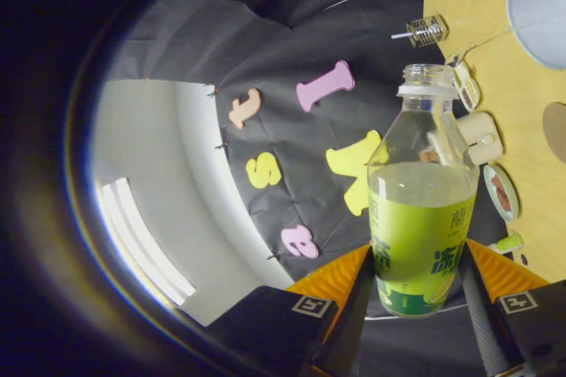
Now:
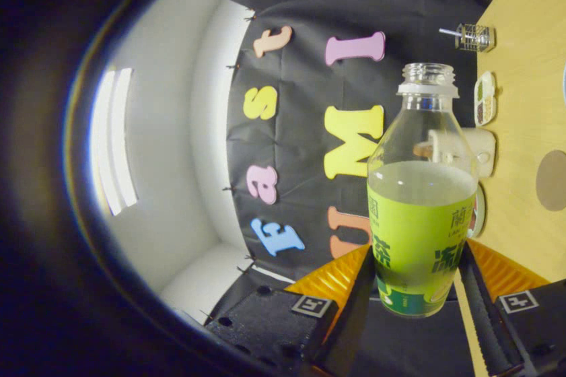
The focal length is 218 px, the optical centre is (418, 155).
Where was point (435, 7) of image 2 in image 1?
[378, 17]
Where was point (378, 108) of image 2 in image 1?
[372, 133]
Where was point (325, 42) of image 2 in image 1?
[294, 90]
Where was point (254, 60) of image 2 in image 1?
[238, 133]
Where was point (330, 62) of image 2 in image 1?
[307, 108]
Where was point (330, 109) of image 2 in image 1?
[329, 152]
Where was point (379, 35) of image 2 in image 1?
[341, 64]
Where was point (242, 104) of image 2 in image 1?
[248, 178]
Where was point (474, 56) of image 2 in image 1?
[436, 47]
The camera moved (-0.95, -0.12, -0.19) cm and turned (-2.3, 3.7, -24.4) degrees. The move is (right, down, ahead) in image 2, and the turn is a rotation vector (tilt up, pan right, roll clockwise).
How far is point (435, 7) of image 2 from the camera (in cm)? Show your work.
Same point in image 1: (378, 17)
Lens distortion: too large to triangulate
Estimated depth ≈ 75.9 cm
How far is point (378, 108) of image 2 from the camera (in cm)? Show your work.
Same point in image 1: (372, 133)
Lens distortion: too large to triangulate
Estimated depth ≈ 83.4 cm
